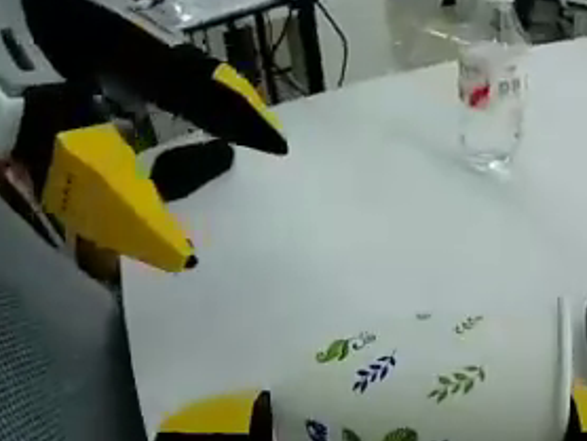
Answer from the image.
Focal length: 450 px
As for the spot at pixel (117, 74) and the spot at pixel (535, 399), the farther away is the spot at pixel (117, 74).
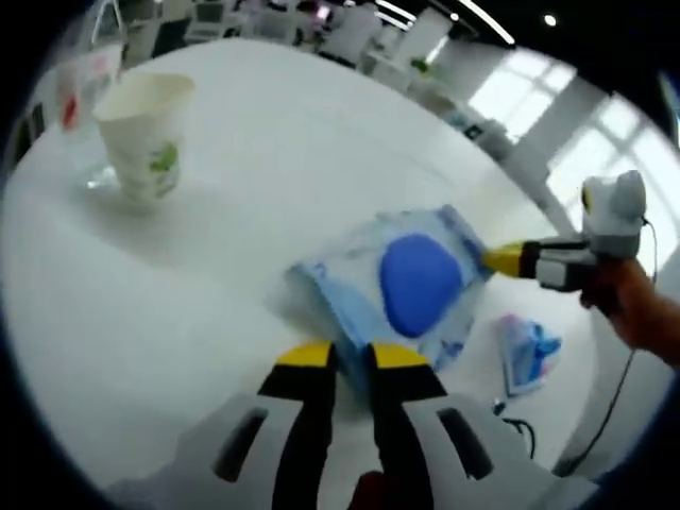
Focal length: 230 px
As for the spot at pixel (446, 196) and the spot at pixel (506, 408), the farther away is the spot at pixel (446, 196).
